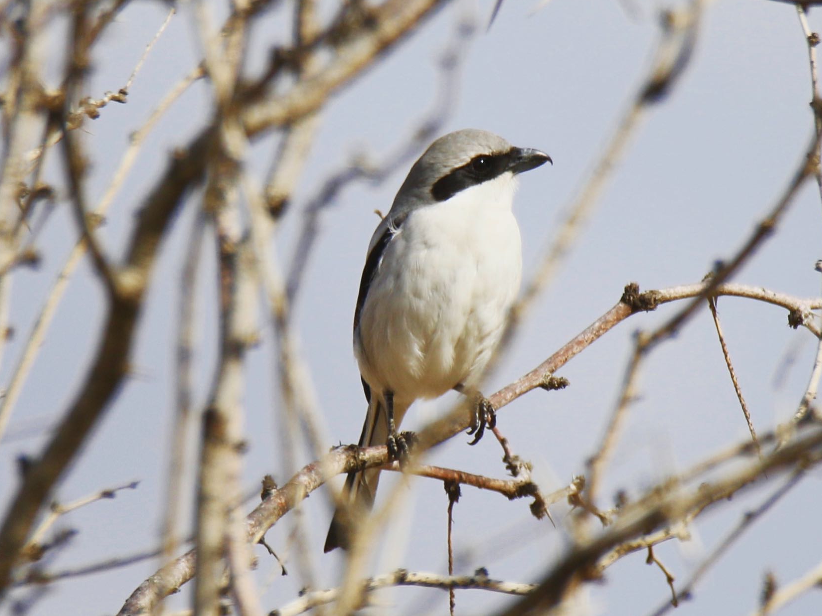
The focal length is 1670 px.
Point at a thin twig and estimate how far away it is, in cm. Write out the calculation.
Location: (734, 377)
Edges: (710, 298), (759, 456)
Size in the image = sqrt((759 - 710)**2 + (456 - 298)**2) = 165 px
Physical size ~ 6.8 cm
Depth = focal length * physical size / size in the image = 1670 * 6.8 / 165 = 68.8 cm
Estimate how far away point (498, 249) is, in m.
0.857
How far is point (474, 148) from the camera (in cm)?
92.7
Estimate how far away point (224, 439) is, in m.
0.441
